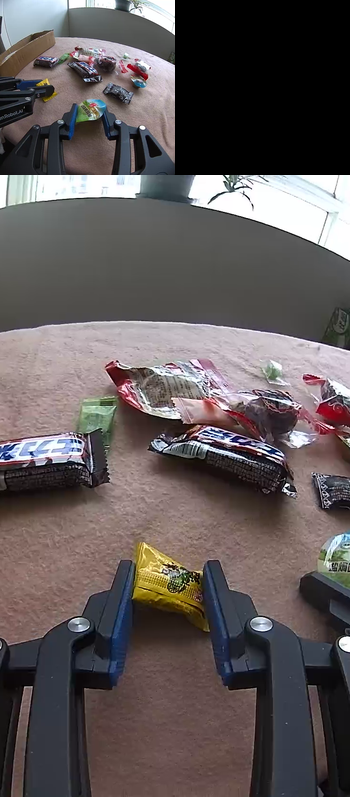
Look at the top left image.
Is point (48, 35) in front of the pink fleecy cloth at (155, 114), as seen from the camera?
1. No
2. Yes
1
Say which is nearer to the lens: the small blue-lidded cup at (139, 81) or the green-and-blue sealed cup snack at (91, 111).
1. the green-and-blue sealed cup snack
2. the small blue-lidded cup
1
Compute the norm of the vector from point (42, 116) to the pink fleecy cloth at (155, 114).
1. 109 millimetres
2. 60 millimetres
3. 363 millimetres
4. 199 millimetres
4
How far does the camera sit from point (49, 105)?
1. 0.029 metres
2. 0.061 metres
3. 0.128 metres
3
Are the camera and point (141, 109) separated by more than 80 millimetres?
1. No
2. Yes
2
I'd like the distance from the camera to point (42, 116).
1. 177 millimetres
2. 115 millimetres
2
